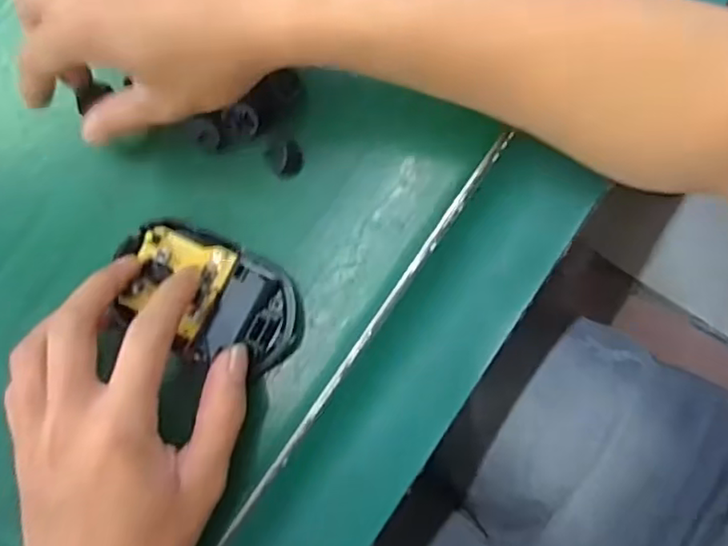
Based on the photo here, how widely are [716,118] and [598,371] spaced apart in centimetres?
28.4

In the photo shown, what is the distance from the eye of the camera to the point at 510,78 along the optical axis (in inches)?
9.67

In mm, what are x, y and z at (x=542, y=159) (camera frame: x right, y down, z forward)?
(86, -55, 299)

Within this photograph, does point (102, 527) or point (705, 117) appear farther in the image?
point (102, 527)

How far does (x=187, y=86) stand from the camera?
0.856 feet

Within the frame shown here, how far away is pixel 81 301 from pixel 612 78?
241mm

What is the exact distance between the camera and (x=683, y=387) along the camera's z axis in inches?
20.03

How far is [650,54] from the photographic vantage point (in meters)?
0.231

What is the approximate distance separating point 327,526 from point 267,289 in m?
0.111

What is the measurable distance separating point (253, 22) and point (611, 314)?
35.40 inches

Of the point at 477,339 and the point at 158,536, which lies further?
the point at 477,339

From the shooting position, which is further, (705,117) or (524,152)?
(524,152)

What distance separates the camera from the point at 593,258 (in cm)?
105.2

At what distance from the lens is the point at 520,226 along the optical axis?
306 mm

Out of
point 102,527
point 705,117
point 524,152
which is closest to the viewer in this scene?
point 705,117

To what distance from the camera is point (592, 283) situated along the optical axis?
3.382ft

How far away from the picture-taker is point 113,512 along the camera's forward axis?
0.267m

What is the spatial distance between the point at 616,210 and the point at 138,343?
0.909 m

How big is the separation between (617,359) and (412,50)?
1.157 ft

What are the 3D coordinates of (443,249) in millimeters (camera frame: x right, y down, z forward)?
(39, -12, 309)

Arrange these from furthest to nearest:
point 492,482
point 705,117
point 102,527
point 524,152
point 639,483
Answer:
point 492,482 > point 639,483 > point 524,152 > point 102,527 > point 705,117

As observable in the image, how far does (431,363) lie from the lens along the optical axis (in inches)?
12.05

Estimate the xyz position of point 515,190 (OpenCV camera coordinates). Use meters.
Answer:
(0.073, -0.040, 0.303)
